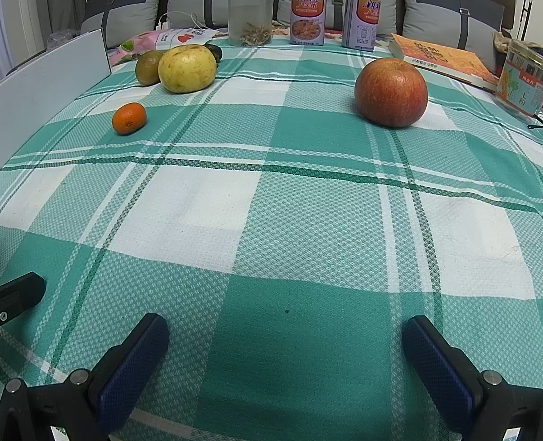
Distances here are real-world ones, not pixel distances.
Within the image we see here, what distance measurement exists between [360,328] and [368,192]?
8.7 centimetres

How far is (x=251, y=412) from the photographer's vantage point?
0.275 feet

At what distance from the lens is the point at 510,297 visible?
10.7 centimetres

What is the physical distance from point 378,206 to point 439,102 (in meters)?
0.23

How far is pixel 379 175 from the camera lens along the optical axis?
0.17m

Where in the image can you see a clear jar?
(249, 17)

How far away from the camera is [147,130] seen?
0.22 metres

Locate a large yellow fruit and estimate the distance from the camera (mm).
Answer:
[187, 68], 250 mm

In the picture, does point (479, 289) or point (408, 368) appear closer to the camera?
point (408, 368)

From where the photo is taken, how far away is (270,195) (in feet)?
0.53

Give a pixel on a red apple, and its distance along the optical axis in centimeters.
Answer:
(391, 91), 19.0 centimeters

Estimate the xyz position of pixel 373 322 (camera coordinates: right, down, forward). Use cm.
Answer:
(4.3, 4.3, 10.7)

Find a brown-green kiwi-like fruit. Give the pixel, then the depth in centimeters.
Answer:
[149,68], 29.2 centimeters

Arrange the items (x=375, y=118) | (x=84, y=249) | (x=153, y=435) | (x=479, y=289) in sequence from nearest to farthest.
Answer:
(x=153, y=435) → (x=479, y=289) → (x=84, y=249) → (x=375, y=118)

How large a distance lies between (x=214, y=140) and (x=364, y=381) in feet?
0.61

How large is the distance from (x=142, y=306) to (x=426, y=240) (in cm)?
15.0

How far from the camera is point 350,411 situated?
8.2 centimetres

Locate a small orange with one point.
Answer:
(128,118)

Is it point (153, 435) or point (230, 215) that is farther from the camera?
point (230, 215)

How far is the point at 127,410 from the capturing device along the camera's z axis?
6.2 centimetres

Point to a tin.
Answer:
(526, 79)

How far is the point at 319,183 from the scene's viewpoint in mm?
167

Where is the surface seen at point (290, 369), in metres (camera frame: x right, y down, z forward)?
(0.007, 0.057, 0.095)
